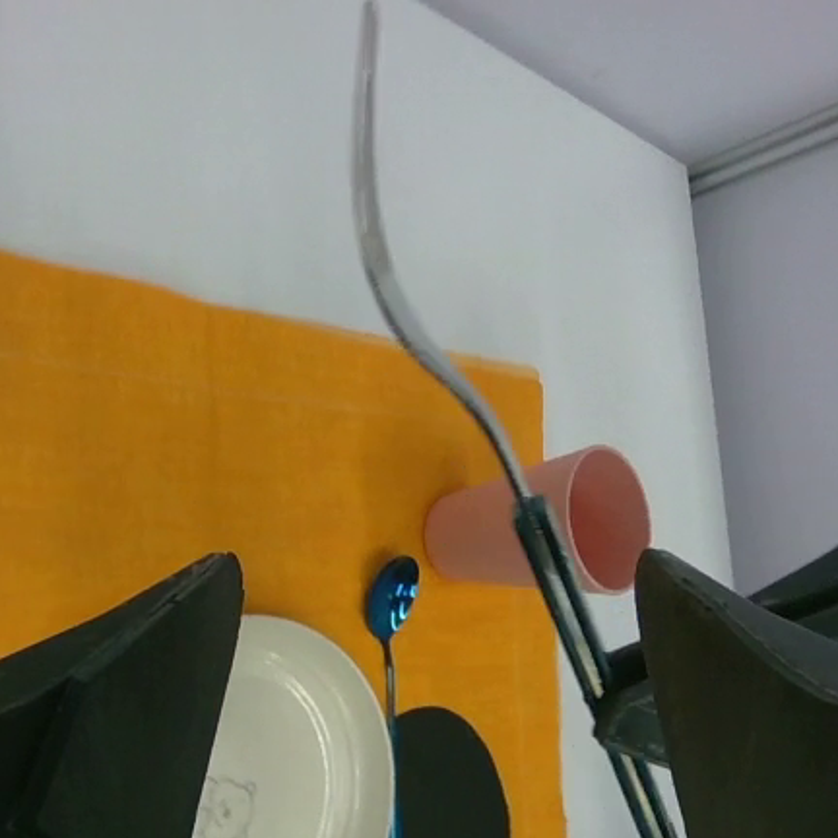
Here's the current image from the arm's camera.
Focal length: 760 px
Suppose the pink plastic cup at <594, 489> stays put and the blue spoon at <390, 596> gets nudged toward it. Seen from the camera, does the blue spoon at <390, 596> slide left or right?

Right

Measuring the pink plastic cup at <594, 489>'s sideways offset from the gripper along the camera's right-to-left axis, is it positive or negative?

Negative

